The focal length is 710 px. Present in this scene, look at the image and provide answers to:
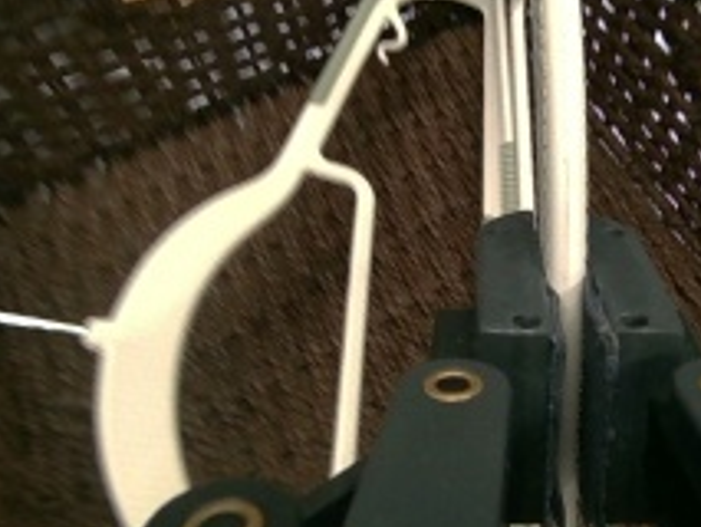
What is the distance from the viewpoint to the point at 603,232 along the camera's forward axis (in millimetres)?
98

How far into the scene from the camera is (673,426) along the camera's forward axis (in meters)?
0.067

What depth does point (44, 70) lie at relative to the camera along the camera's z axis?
288 mm

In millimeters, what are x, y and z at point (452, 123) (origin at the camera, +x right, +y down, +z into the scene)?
(47, -63, 316)

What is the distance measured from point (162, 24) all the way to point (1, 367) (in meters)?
0.140

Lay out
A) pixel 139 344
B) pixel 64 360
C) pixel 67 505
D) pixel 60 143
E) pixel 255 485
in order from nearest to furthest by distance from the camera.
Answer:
pixel 255 485 < pixel 139 344 < pixel 67 505 < pixel 64 360 < pixel 60 143

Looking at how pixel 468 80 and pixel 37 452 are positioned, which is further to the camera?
pixel 468 80

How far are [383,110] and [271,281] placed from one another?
95 millimetres

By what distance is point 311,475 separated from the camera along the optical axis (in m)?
0.253

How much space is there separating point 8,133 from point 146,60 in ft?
0.196

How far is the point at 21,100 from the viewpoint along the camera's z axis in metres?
0.294

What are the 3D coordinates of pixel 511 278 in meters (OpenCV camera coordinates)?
(0.020, 0.002, 0.088)

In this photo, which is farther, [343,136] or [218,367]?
[343,136]

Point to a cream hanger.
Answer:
[554,83]

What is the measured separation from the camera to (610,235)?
3.80 inches

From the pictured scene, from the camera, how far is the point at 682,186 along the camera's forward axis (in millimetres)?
265

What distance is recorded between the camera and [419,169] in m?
0.307

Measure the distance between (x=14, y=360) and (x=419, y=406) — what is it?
0.257m
